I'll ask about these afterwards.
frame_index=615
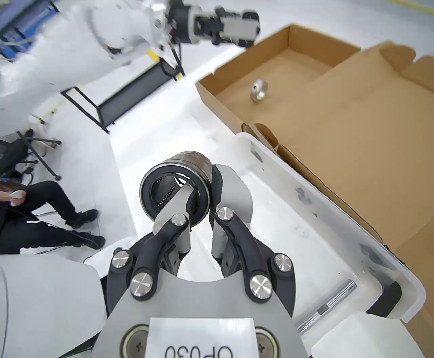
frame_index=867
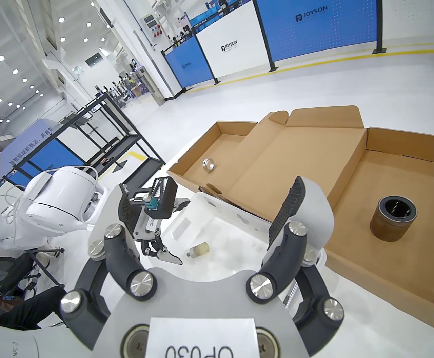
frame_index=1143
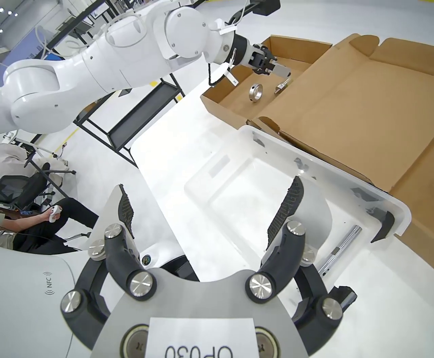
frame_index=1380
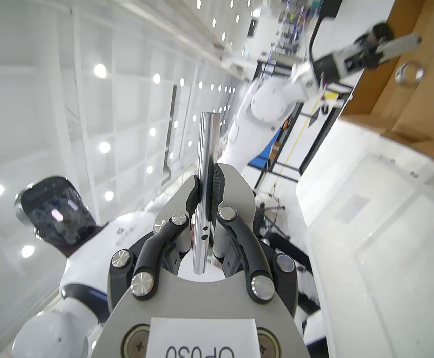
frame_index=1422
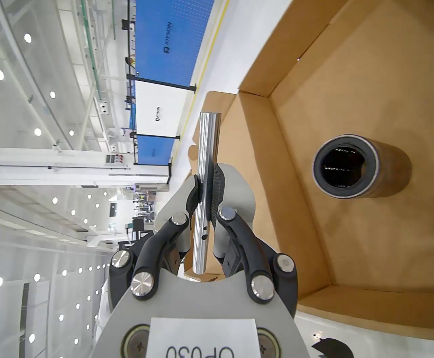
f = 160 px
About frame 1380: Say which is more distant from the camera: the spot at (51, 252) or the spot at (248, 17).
the spot at (248, 17)
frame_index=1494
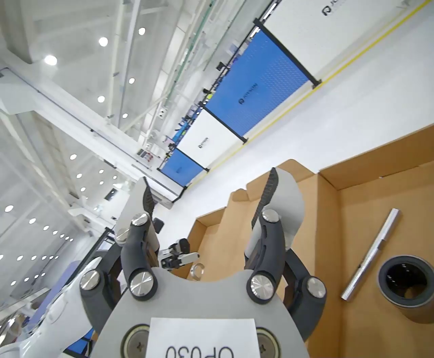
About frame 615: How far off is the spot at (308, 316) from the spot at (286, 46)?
65.8 cm
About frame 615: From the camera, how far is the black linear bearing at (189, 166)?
11.3 cm
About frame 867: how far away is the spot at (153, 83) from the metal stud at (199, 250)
486.5 cm
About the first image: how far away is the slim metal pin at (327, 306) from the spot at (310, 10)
276.8 cm
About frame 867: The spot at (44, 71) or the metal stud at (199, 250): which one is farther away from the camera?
the spot at (44, 71)
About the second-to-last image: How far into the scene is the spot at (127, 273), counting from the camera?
6.7 cm
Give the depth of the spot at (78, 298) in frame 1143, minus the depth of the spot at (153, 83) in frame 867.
-420.1 cm
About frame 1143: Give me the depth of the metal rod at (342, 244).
26.9 cm
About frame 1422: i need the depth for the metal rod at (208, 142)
11.2 cm
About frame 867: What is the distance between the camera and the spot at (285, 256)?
6.9 cm
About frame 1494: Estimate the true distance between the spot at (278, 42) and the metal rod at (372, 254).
266.4 cm
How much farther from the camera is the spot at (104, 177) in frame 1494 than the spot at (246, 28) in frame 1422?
402.0 cm
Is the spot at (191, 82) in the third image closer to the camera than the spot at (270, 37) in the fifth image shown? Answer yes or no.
no
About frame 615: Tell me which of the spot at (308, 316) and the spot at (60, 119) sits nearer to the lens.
the spot at (308, 316)
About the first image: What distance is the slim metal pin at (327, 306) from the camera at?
21.6 cm
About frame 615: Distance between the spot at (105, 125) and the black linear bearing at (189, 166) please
135.1 cm
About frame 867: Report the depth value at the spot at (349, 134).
36.1 cm
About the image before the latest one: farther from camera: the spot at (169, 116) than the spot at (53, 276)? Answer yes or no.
no
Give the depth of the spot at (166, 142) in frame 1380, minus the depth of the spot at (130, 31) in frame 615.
420.6 cm
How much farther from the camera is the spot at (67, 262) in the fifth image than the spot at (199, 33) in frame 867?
173.3 cm
